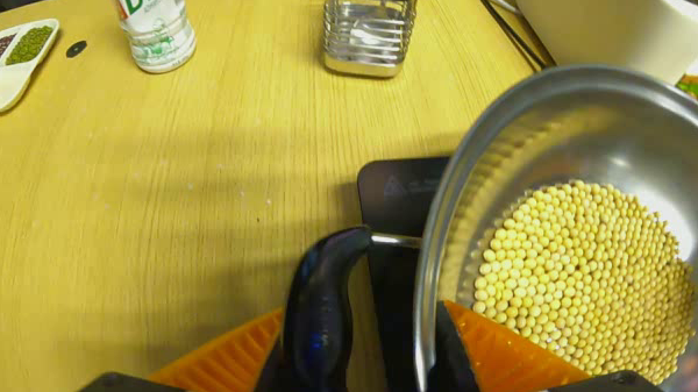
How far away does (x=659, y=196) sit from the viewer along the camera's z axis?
0.201m

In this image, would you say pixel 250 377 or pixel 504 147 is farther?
pixel 504 147

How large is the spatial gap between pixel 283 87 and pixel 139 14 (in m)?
0.150

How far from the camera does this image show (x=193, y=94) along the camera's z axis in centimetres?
30.0

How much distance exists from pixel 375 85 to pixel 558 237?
0.688 ft

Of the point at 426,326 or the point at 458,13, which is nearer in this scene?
the point at 426,326

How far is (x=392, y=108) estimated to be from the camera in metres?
0.300

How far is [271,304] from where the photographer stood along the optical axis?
0.225 m

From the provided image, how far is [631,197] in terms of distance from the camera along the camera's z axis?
0.205 meters

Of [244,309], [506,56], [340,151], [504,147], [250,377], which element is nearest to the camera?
[250,377]

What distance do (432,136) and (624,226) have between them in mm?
165

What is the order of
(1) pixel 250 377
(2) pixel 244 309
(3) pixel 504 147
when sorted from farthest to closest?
(2) pixel 244 309 > (3) pixel 504 147 > (1) pixel 250 377

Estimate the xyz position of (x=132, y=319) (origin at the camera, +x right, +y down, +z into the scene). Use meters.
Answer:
(-0.145, 0.099, 0.209)

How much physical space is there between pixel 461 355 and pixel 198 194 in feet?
0.719

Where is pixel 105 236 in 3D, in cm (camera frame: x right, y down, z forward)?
(-18.1, 4.1, 23.5)

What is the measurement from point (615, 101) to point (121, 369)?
0.363m

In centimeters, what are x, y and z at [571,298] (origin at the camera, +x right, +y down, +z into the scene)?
(12.3, 7.0, 17.6)

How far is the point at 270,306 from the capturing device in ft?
0.734

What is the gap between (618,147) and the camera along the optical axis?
0.646 ft

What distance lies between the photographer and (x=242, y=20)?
35.3cm

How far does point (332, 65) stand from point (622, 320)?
0.313m

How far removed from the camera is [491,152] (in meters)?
0.162

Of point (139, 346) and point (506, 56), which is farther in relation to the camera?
point (506, 56)
